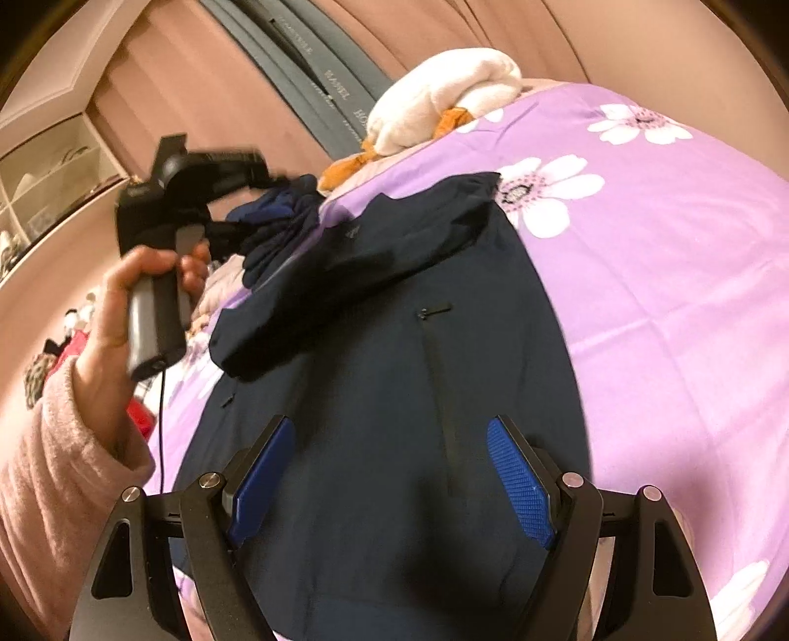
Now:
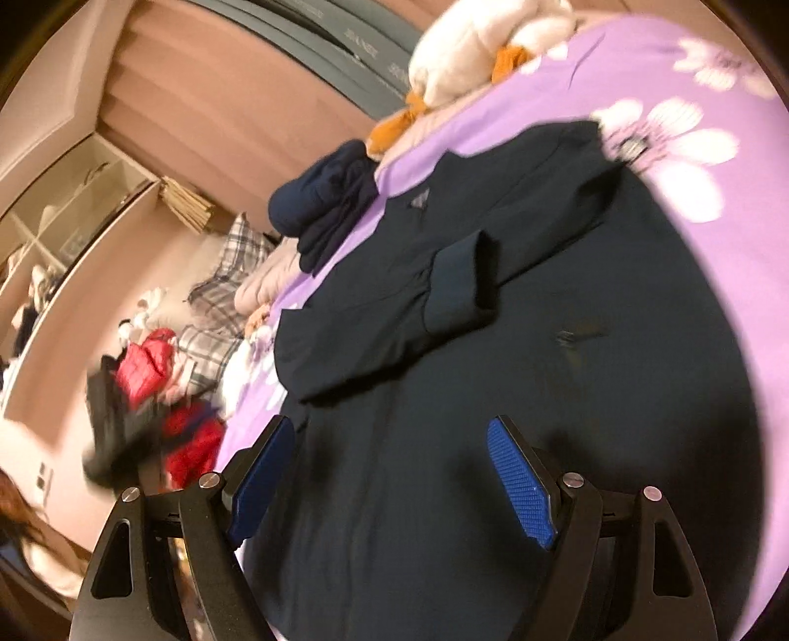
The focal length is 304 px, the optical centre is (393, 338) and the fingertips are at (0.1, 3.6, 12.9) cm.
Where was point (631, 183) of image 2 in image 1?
[496, 215]
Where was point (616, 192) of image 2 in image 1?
[486, 222]
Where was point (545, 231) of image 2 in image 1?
[426, 250]
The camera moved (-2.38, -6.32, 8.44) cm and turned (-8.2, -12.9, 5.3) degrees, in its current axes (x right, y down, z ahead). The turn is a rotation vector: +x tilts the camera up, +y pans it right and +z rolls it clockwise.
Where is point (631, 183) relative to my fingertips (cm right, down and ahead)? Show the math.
Same point in image 1: (496, 215)
Lens distortion: too large to triangulate
Depth by eye ≈ 14.2 cm
Right of the camera ≈ 16.7 cm
Down from the camera ≈ -10.9 cm
From the fingertips = (right, down, depth) − fingertips = (16.7, -10.9, 14.2) − (0.1, 3.6, 12.9) = (16.6, -14.5, 1.3) cm
Would the fingertips close on that exact spot? no
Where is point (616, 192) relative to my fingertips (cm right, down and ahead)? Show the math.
Same point in image 1: (486, 222)
Lens distortion: too large to triangulate
Depth by eye ≈ 16.1 cm
Right of the camera ≈ 16.6 cm
Down from the camera ≈ -10.9 cm
From the fingertips = (right, down, depth) − fingertips = (16.6, -10.9, 16.1) − (0.1, 3.6, 12.9) = (16.5, -14.5, 3.2) cm
Would the fingertips close on that exact spot? no
